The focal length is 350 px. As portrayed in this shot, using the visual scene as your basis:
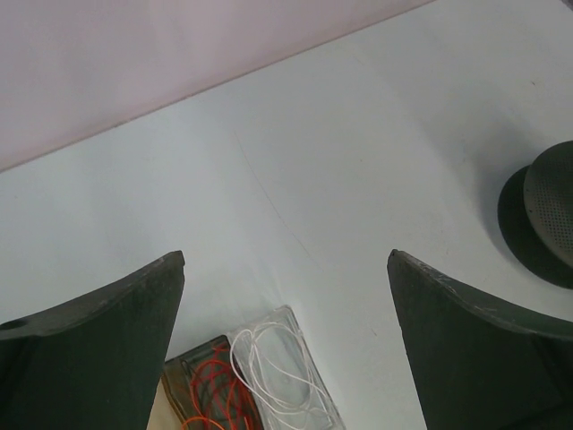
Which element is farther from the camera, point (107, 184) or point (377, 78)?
point (377, 78)

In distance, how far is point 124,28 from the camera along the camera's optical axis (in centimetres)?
45.0

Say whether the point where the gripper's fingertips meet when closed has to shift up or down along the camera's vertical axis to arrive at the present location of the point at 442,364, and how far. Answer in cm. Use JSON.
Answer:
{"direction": "down", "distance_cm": 2.4}

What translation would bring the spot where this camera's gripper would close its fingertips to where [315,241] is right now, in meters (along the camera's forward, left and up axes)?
(0.357, -0.039, -0.016)

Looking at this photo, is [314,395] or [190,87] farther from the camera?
[190,87]

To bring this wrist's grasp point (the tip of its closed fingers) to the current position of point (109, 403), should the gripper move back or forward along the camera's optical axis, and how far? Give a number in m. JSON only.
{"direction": "back", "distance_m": 0.061}

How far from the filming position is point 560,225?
442 millimetres

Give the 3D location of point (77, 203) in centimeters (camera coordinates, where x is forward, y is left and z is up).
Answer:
(52.8, 32.3, 2.1)

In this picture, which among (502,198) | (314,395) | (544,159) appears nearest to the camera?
(314,395)

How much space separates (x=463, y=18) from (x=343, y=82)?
0.908 ft

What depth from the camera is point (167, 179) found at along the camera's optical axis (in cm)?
54.1

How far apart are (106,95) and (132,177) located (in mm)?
128

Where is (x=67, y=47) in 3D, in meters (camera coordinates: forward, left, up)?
(0.439, 0.282, 0.215)

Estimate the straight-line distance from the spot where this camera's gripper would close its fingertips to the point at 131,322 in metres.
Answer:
0.07

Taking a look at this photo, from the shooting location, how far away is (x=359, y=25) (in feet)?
2.10

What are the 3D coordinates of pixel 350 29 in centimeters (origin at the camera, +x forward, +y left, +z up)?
(63.8, -11.2, 34.6)

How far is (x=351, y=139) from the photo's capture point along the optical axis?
56.3cm

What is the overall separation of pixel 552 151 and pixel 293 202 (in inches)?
14.44

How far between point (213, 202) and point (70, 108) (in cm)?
25.4

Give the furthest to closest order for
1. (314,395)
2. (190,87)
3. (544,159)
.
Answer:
(190,87), (544,159), (314,395)

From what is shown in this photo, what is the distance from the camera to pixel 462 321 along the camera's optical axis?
0.09 m

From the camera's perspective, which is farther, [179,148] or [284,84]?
[284,84]

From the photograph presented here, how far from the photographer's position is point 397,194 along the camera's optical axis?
53.0 centimetres

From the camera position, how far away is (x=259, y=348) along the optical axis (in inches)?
18.03

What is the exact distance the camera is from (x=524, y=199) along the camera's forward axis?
45.5 centimetres

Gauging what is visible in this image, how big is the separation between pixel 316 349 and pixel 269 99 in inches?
15.79

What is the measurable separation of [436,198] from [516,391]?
0.50 m
